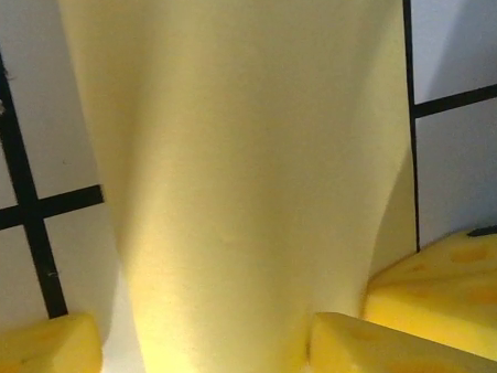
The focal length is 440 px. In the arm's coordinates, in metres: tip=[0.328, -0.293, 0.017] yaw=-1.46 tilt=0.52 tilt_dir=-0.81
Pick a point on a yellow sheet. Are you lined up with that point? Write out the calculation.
Yellow sheet: pixel (235, 32)
Going straight down, the gripper lands at: (185, 317)
Gap right in the picture ≈ 0.011 m
Gap up in the picture ≈ 0.063 m
Picture right, in the arm's axes = (cos(yaw), sin(yaw)) = (cos(-1.46), sin(-1.46)) = (0.111, -0.994)
Picture up, in the arm's axes = (-sin(yaw), cos(yaw)) = (0.994, 0.111)
Move = gap right × picture right + gap up × picture up = 0.011 × (0.111, -0.994) + 0.063 × (0.994, 0.111) = (0.064, -0.004) m
New position = tip + move = (0.328, -0.293) + (0.064, -0.004) = (0.392, -0.297) m
Length of the move = √(0.064² + (-0.004)²) = 0.064 m
Lined up (within 0.02 m)? 0.064 ≥ 0.02, so no
